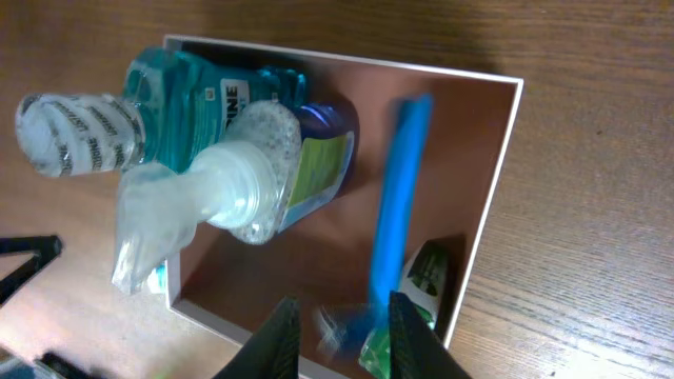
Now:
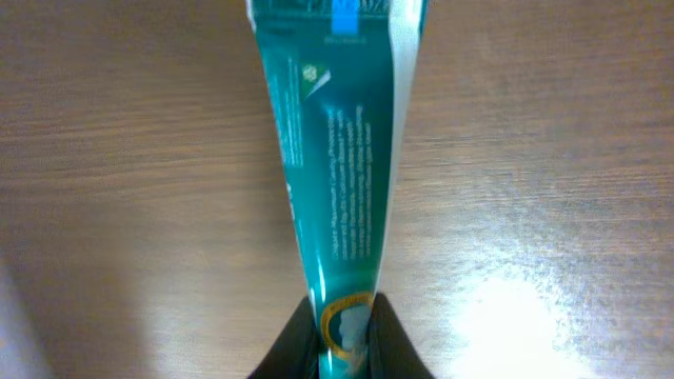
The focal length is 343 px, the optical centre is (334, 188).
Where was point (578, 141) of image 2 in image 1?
out of view
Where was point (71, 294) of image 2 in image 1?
[524, 178]
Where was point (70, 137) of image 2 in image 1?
[642, 32]
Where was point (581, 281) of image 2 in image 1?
out of view
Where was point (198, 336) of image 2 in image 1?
[653, 247]
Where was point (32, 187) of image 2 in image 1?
[557, 73]
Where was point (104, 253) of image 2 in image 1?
[596, 147]
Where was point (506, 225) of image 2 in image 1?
out of view
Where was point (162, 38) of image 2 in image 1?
out of view
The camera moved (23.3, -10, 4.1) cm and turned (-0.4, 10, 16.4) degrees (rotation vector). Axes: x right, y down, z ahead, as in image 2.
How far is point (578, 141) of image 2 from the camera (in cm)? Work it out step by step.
Match in image 1: out of view, so can't triangulate
Depth ≈ 12.9 cm
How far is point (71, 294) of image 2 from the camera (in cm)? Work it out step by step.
Match in image 1: (524, 178)
Lens distortion: small
Without the rotation = (524, 178) rotated by (0.4, -10, -16.4) degrees = (443, 135)
Disparity in x = 443 - 71 = 372 px
Pixels from centre = 443 - 334 = 109 px
Depth = (focal length × move right - pixels from centre × move ahead) / disparity = (343 × 23.3 - 109 × 4.1) / 372 = (7991.9 - 446.9) / 372 = 7545 / 372 = 20.3 cm
